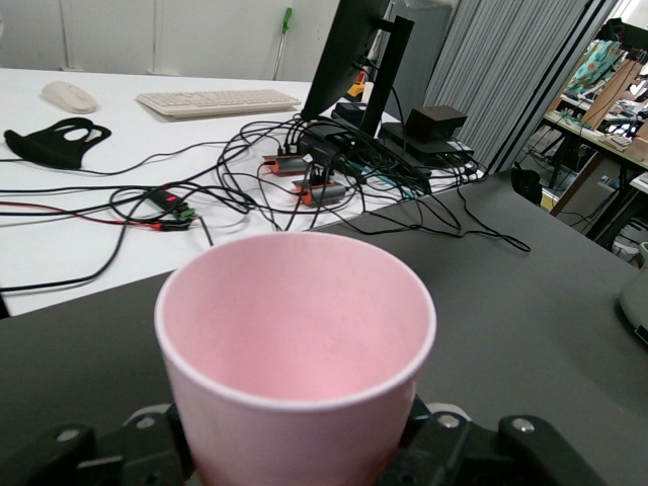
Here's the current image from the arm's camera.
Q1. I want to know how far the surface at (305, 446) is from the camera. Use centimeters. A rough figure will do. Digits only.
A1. 9

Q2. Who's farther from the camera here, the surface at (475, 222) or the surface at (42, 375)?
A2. surface at (475, 222)

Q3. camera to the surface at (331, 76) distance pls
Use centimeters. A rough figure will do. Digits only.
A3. 71

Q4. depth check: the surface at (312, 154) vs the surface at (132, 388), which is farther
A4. surface at (312, 154)

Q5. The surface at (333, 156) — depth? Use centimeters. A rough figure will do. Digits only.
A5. 89

